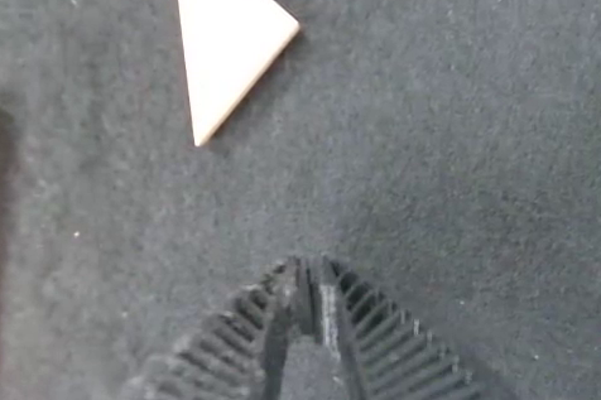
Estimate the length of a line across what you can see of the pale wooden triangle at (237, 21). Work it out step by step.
True size ≈ 2.3 cm
Endpoints: (181, 28), (291, 15)
Size in pixels = √((291 - 181)² + (28 - 15)²) = 111 px
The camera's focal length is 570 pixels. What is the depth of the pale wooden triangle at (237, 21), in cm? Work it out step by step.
Depth = focal length × true size / size in pixels = 570 × 2.3 / 111 = 11.8 cm
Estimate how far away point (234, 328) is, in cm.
10.5
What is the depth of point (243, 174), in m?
0.134
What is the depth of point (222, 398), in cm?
8.8
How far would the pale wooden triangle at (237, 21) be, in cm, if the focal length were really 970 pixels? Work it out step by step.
Depth = focal length × true size / size in pixels = 970 × 2.3 / 111 = 20.1 cm
